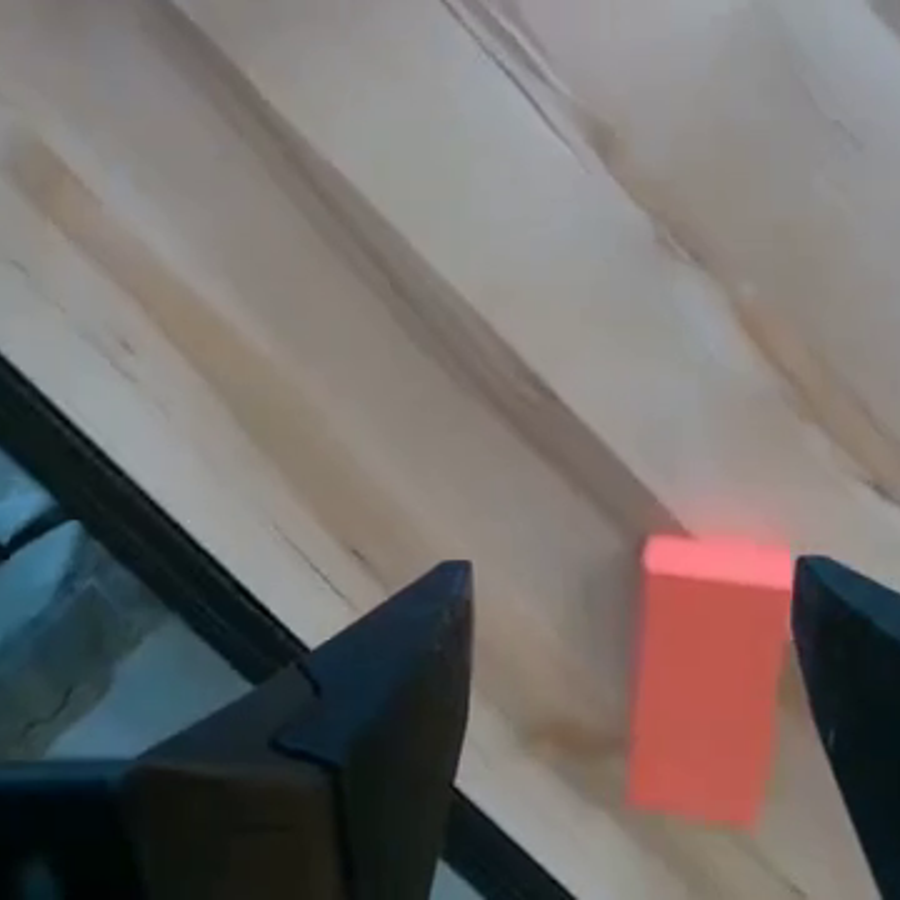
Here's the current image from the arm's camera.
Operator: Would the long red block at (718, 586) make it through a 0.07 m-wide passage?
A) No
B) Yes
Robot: B
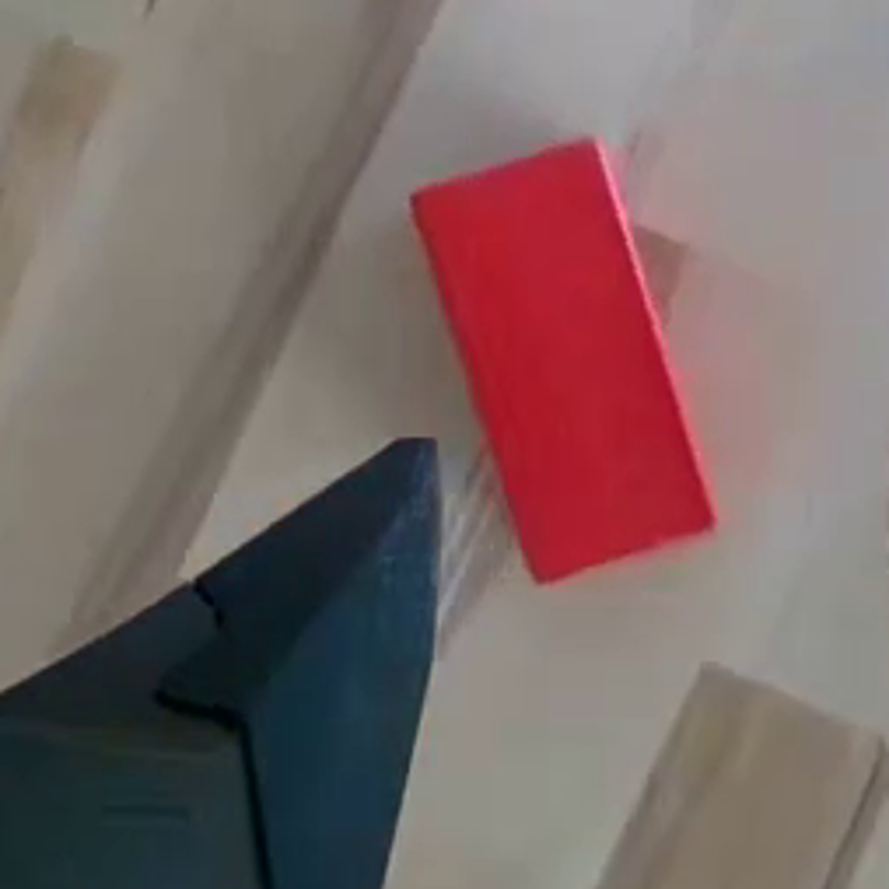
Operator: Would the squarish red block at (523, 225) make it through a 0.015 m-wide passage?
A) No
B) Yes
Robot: A
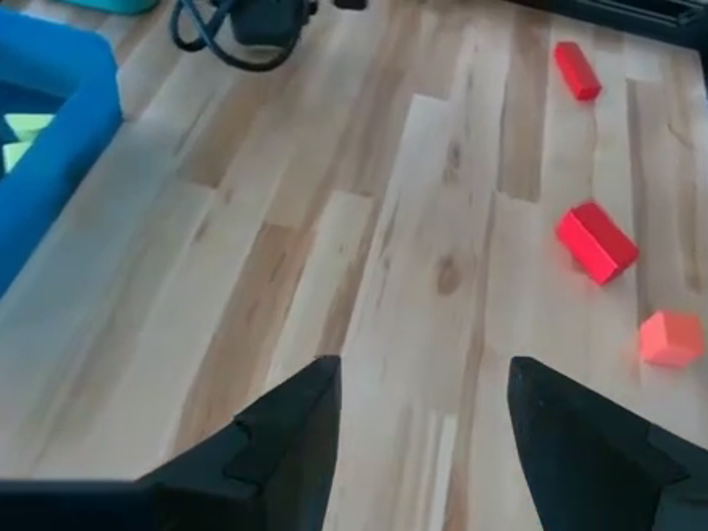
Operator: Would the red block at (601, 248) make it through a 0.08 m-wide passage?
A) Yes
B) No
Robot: A
